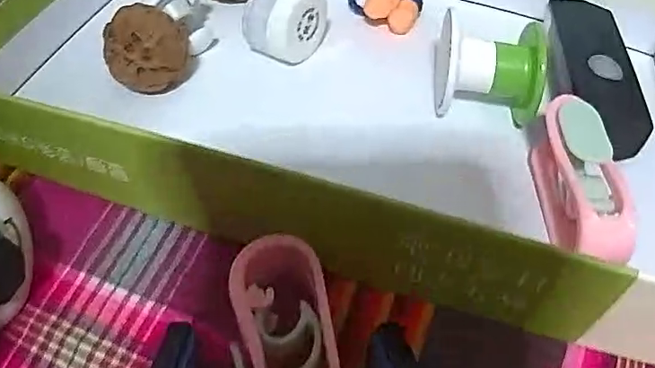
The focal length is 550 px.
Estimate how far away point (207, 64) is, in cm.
19.3
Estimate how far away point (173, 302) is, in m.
0.138
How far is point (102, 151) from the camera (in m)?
0.134
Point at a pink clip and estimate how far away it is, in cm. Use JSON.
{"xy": [280, 260], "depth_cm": 12.4}
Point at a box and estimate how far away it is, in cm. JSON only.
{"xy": [335, 151], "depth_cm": 16.5}
